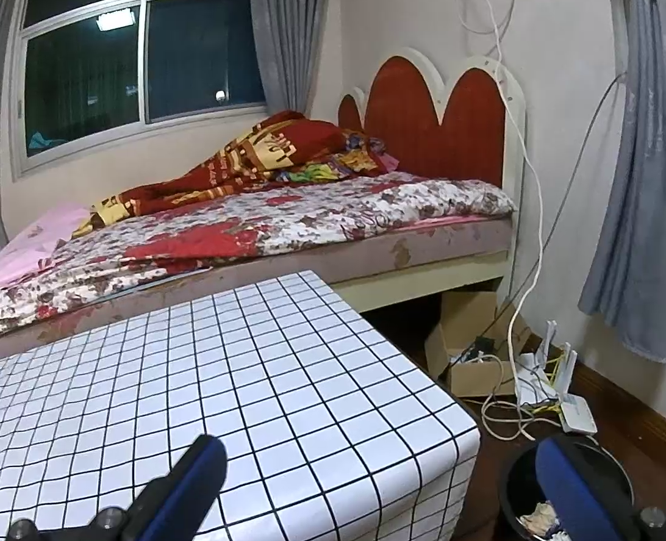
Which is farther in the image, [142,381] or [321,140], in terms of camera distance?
[321,140]

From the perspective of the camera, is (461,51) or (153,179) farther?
(153,179)

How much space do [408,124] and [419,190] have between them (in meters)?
0.647

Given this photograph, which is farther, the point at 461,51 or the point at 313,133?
the point at 313,133

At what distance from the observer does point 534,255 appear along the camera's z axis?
3.568ft

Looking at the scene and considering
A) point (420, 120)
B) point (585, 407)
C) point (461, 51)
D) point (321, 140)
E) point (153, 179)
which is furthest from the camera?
point (153, 179)

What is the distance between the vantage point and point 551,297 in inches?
41.09

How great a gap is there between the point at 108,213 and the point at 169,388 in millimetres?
1223

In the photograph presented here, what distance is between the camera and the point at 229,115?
2048mm

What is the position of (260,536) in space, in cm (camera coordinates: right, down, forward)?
(-6.8, 21.4, 24.7)

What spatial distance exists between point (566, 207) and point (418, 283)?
0.509m

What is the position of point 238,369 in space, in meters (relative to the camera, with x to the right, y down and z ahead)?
(-0.128, 0.128, 0.474)

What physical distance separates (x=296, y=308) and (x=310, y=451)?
0.321 m

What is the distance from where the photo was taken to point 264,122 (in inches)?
73.22

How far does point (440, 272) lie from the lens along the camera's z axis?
40.98 inches

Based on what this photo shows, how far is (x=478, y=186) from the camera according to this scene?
1059mm

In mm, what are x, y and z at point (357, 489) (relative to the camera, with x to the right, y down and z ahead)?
(18, 188, 282)

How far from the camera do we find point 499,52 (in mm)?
1027

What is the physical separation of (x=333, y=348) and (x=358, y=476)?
8.59 inches

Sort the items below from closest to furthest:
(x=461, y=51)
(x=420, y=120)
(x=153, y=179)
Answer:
(x=461, y=51) < (x=420, y=120) < (x=153, y=179)

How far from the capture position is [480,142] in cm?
115.6

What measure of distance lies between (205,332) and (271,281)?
0.209 meters

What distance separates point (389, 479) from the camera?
0.291 meters
